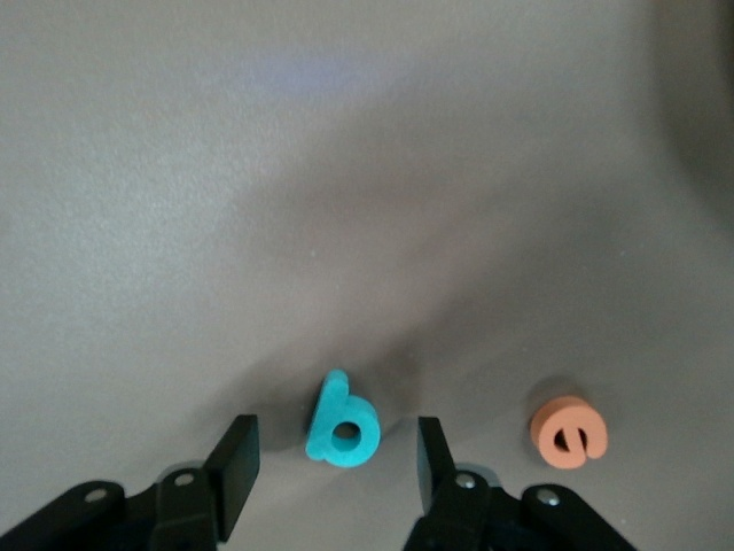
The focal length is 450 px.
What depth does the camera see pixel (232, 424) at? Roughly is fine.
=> 0.15 m
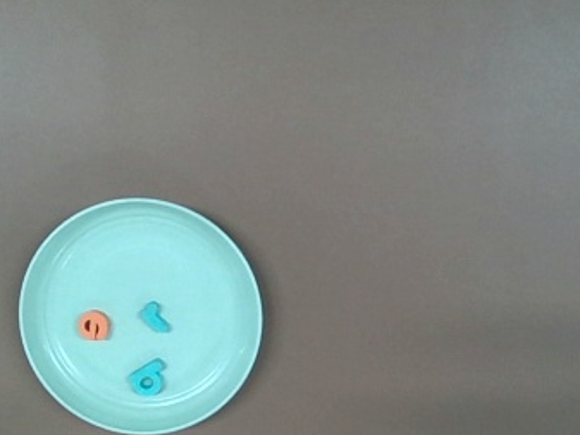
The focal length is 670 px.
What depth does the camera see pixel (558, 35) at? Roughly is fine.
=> 0.55 m
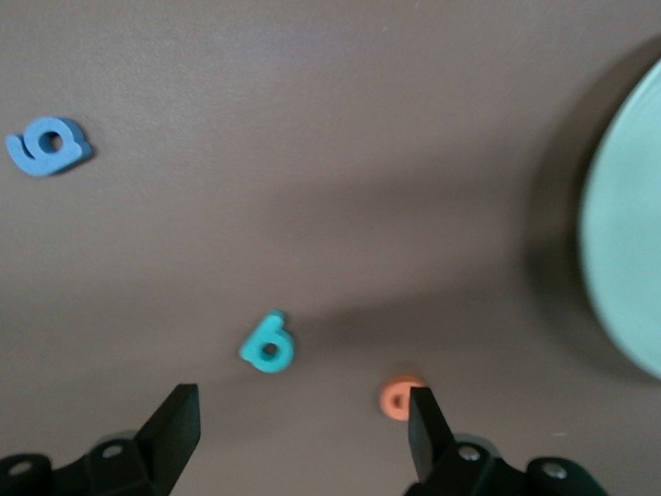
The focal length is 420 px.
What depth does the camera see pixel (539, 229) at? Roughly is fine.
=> 0.22 m
